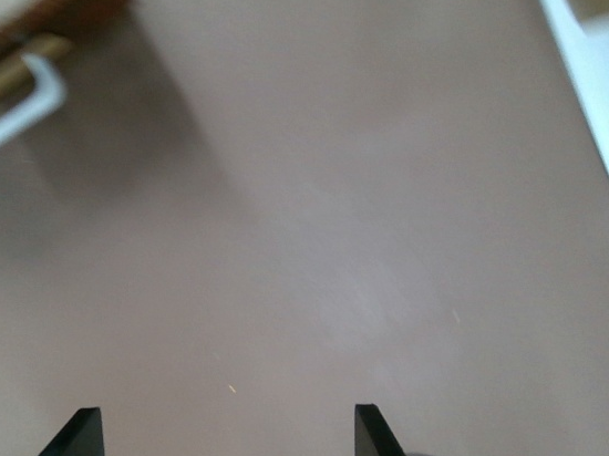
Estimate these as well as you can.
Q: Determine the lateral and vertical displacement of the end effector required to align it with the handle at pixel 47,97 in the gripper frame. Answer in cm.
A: left 14.3 cm / up 15.9 cm
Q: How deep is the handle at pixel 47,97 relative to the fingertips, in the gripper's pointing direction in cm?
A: around 17.2 cm
